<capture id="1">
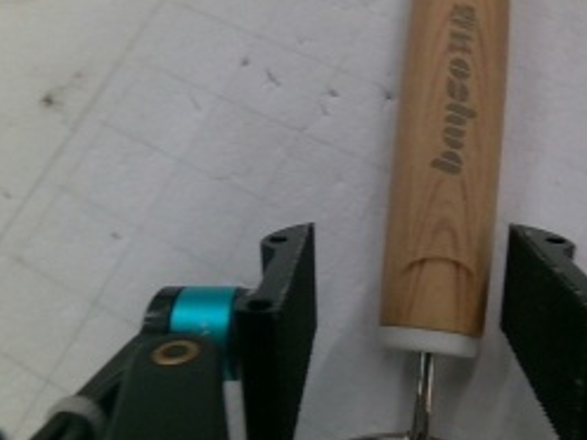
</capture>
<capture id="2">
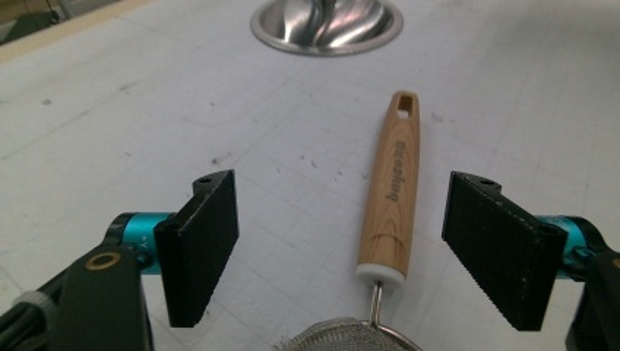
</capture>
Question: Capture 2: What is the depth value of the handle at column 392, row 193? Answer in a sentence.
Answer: The distance between the lens and the handle at column 392, row 193 is 15.0 cm.

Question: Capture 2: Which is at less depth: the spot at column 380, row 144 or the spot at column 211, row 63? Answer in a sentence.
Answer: Of the two, the spot at column 380, row 144 and the spot at column 211, row 63, the one nearest the camera is the spot at column 380, row 144.

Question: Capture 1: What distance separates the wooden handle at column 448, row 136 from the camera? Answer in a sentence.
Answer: Seen from the camera, the wooden handle at column 448, row 136 lies at a depth of 10.4 cm.

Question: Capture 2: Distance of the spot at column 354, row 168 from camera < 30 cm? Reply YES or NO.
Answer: YES

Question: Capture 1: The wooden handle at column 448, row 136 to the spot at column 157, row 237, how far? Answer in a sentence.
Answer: The wooden handle at column 448, row 136 and the spot at column 157, row 237 are 7.3 cm apart.

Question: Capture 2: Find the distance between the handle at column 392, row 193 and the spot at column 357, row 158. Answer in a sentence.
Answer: distance from the handle at column 392, row 193 to the spot at column 357, row 158 is roughly 4.8 cm

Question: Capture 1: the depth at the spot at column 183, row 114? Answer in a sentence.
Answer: The spot at column 183, row 114 sits 14.0 cm from the camera.

